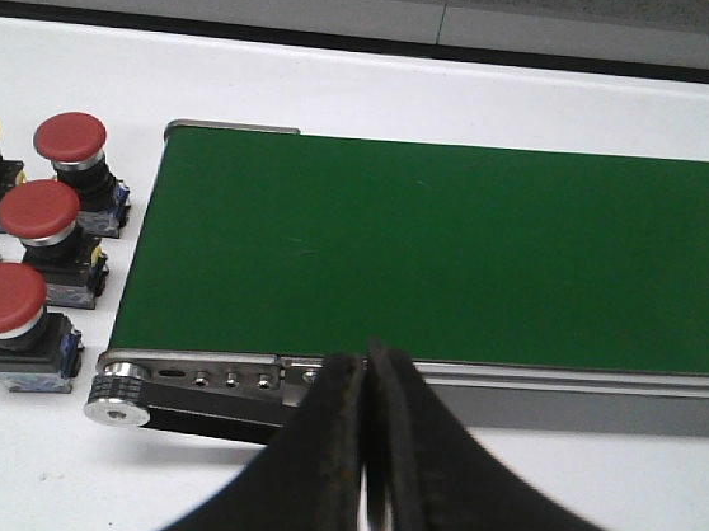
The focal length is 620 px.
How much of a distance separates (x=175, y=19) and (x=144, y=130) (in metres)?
0.133

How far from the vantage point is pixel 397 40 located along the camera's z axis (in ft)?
1.778

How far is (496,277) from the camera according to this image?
0.325 m

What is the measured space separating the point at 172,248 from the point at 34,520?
0.470 feet

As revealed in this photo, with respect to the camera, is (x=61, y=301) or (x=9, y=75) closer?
(x=61, y=301)

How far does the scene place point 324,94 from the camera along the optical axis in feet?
1.658

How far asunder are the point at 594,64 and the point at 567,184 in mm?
242

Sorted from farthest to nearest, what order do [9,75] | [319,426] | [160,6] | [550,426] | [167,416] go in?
1. [160,6]
2. [9,75]
3. [550,426]
4. [167,416]
5. [319,426]

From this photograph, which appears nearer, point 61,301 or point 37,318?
point 37,318

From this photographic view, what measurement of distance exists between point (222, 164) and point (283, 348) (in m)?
0.125

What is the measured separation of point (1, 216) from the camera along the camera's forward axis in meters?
0.315

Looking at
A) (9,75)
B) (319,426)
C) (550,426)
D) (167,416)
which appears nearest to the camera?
(319,426)

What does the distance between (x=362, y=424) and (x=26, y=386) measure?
0.291 metres

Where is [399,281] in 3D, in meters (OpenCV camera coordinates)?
(0.023, 0.008, 0.319)

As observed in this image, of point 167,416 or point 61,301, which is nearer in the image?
point 167,416

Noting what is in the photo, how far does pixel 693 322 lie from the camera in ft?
1.044

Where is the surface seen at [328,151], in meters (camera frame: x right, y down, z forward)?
(-0.016, -0.068, 0.370)

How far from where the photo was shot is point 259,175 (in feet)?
1.162

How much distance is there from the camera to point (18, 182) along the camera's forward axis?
378 millimetres

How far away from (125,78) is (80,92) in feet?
0.116

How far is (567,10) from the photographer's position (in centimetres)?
50.6

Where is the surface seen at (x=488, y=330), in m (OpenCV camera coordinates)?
(0.066, 0.032, 0.305)

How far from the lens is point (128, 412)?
27.4cm
